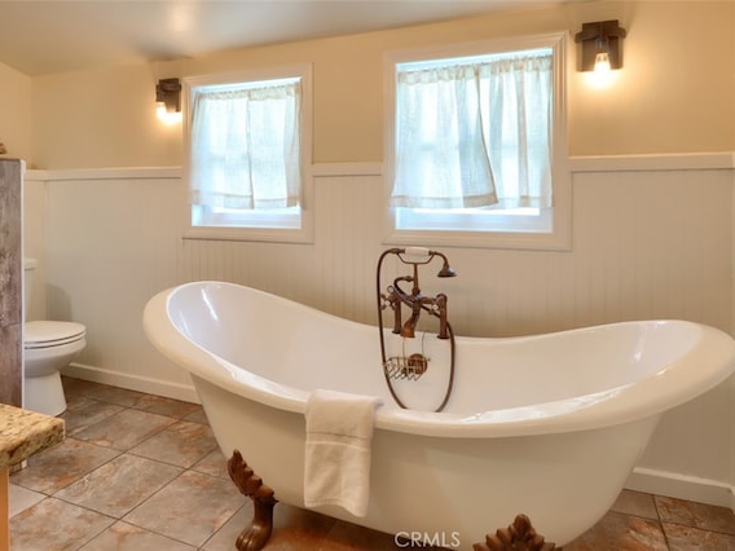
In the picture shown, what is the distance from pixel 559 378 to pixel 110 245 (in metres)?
2.73

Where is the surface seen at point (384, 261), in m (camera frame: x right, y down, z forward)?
(0.08, -0.07, 2.60)

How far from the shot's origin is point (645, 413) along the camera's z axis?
126 cm

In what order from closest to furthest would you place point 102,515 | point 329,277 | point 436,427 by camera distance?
point 436,427, point 102,515, point 329,277

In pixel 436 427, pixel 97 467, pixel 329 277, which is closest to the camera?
pixel 436 427

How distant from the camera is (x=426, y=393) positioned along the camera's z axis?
228 cm

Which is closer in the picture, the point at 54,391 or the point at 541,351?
the point at 541,351

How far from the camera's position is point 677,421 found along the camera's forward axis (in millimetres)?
2189

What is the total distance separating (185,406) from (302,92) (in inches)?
74.0

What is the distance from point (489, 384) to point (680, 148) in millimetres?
1206

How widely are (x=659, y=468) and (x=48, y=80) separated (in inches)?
161

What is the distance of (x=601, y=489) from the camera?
1433 mm

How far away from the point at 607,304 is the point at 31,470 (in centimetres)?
257

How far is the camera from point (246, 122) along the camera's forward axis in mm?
2896

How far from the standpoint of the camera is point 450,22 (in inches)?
95.5

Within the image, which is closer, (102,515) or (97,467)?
(102,515)

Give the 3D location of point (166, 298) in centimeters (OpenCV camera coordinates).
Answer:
(-82, 9, 214)

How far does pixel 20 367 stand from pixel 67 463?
49cm

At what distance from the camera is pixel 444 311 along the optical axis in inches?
87.5

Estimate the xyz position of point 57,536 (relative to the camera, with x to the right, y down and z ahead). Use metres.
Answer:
(-1.09, 0.91, 1.84)

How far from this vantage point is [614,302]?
88.2 inches

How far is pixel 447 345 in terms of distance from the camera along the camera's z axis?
7.34 feet

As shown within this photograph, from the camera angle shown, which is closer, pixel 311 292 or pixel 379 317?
pixel 379 317
